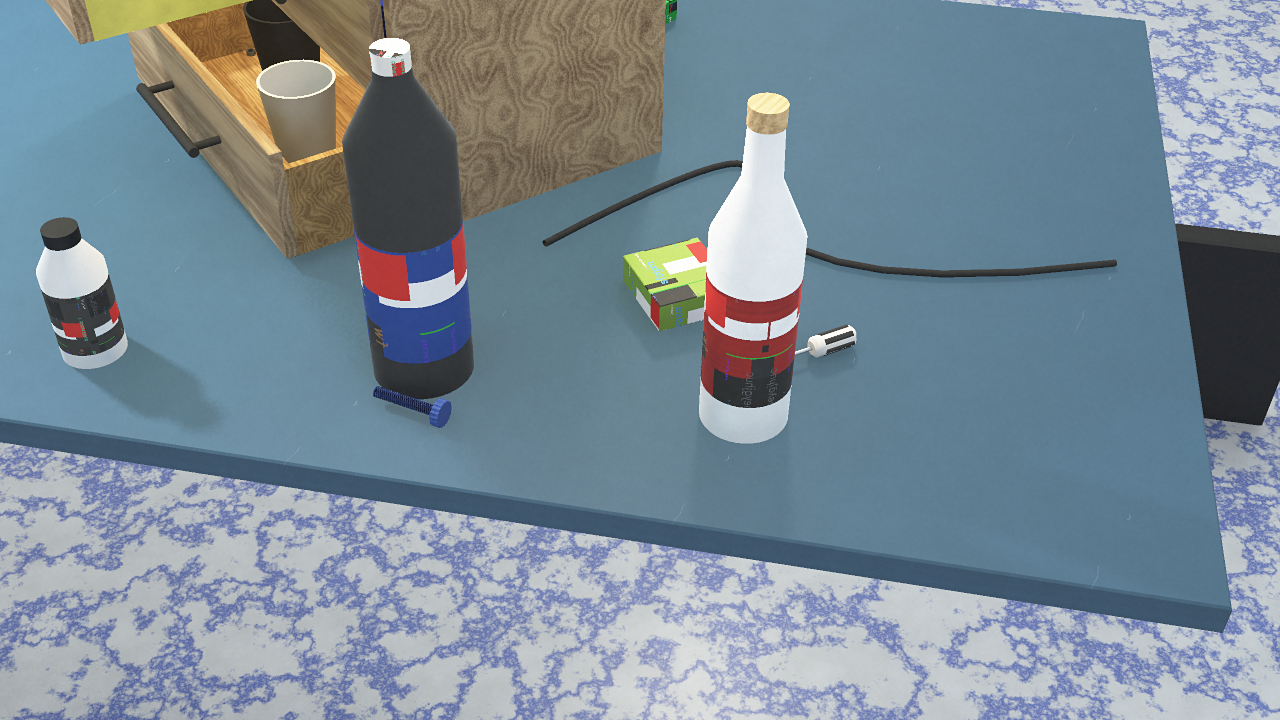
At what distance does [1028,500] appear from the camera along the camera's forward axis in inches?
45.77

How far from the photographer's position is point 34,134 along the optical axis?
156.1 centimetres

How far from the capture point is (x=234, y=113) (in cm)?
135.0

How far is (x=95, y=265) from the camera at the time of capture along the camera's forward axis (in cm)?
122.3

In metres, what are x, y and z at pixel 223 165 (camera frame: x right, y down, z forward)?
(-0.416, -0.194, 1.449)

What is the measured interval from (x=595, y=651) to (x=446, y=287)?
41.67 inches

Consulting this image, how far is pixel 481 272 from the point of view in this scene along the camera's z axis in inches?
54.48

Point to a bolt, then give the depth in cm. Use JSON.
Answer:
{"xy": [434, 410], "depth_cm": 120.4}

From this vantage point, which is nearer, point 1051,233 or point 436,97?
point 436,97

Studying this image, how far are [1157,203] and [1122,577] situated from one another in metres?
0.533

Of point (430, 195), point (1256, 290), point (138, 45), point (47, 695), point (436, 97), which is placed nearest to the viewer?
point (430, 195)

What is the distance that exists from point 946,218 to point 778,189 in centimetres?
44.0

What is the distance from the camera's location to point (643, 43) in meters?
1.454

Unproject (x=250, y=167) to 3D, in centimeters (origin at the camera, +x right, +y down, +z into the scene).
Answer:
(-36.7, -18.1, 136.6)

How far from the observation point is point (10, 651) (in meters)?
2.104

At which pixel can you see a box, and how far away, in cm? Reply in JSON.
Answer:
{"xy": [669, 282], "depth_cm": 132.7}

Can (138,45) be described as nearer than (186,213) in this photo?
No

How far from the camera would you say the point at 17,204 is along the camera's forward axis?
1460 millimetres

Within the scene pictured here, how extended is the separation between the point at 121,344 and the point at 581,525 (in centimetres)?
45.1
